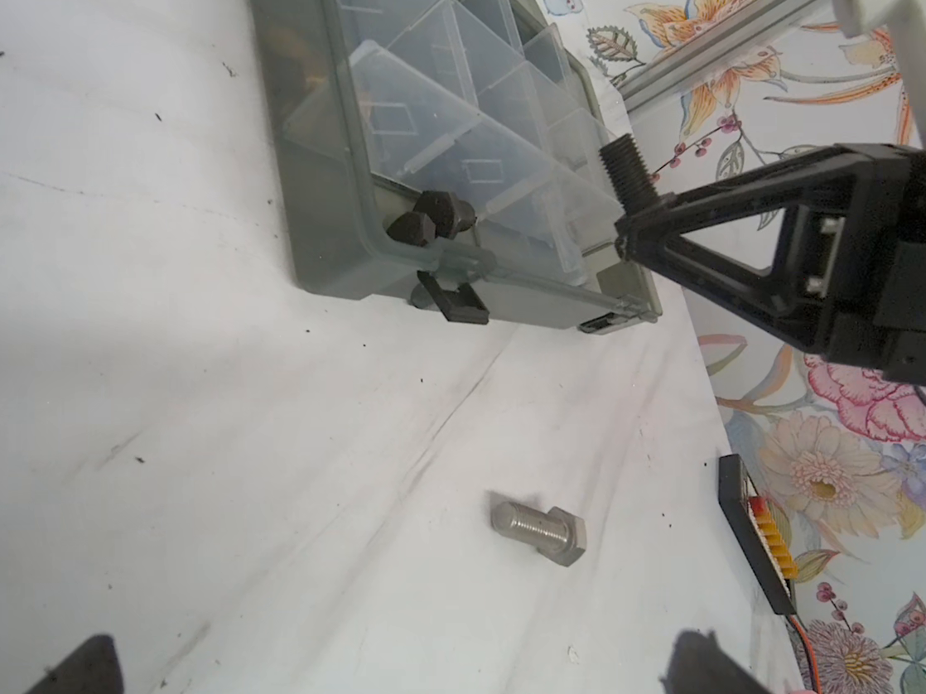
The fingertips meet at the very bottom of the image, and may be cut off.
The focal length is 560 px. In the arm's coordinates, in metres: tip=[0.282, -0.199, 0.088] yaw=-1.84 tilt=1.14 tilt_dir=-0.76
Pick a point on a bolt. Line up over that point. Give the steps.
Bolt: at (557, 532)
Where the gripper would land: (169, 668)
Gap right in the image ≈ 0.177 m
Gap up in the image ≈ 0.051 m
Image right, in the arm's axes = (cos(yaw), sin(yaw)) = (cos(-1.84), sin(-1.84)) = (-0.266, -0.964)
Image up, in the arm's axes = (-sin(yaw), cos(yaw)) = (0.964, -0.266)
Move = gap right × image right + gap up × image up = 0.177 × (-0.266, -0.964) + 0.051 × (0.964, -0.266) = (0.002, -0.184) m
Goal = tip + move = (0.282, -0.199) + (0.002, -0.184) = (0.284, -0.383) m
Length of the move = √(0.002² + (-0.184)²) = 0.184 m
Lined up to begin with (within 0.02 m)? 0.184 ≥ 0.02, so no
